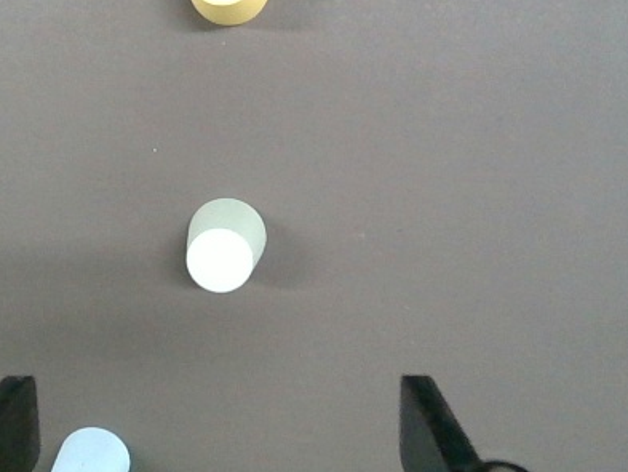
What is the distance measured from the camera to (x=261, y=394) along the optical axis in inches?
25.48

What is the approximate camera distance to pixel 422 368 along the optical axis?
65.0 centimetres

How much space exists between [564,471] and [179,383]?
0.407 m

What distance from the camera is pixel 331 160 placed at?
1.936 ft

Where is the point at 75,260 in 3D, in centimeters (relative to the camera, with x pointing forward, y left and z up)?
(59.9, 23.7, -2.4)

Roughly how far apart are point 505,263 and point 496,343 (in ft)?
0.271

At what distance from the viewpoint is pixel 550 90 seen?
0.586 m

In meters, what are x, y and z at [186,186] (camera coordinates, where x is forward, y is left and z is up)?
(0.587, 0.124, 0.048)

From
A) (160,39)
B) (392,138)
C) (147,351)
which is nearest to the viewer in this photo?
(160,39)

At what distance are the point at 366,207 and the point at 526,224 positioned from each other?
0.154 m

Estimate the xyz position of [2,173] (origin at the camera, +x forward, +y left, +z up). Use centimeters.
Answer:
(57.3, 30.5, 6.0)

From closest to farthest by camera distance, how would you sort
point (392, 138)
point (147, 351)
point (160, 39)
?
point (160, 39) → point (392, 138) → point (147, 351)

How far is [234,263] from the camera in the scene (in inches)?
20.22

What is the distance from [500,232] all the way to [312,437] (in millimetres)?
282

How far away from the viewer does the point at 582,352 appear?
65.5 cm

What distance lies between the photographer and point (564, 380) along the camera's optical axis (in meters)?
0.661

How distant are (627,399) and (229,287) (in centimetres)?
42.8

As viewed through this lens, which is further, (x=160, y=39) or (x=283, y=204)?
(x=283, y=204)

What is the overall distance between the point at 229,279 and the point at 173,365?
167mm

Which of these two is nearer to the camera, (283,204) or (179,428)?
(283,204)

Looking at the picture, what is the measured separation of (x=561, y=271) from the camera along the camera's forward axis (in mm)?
632

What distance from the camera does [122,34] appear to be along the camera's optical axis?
547 mm

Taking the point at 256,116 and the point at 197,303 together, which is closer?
the point at 256,116
